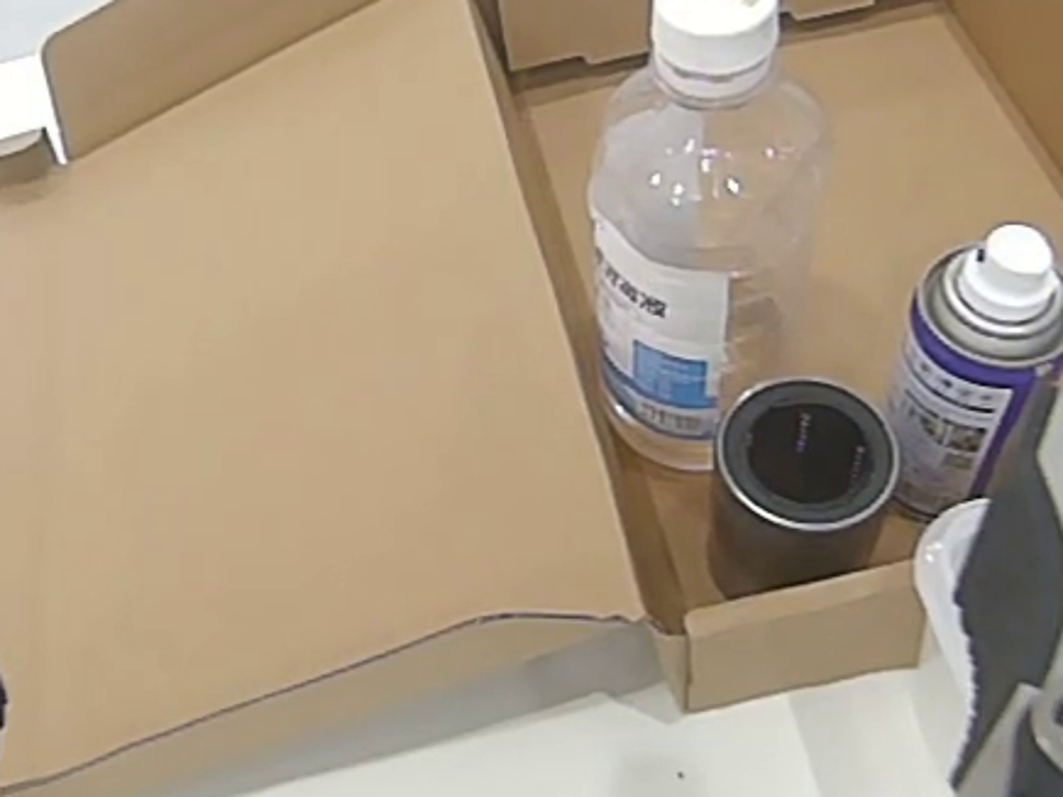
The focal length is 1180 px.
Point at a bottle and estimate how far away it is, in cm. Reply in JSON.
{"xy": [712, 147], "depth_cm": 29.6}
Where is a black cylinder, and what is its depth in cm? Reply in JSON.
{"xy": [800, 507], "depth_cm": 32.0}
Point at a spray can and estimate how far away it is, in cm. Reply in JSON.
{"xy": [995, 309], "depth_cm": 30.8}
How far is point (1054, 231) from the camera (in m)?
0.444
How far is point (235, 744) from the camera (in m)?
0.319
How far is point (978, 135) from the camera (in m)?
0.476
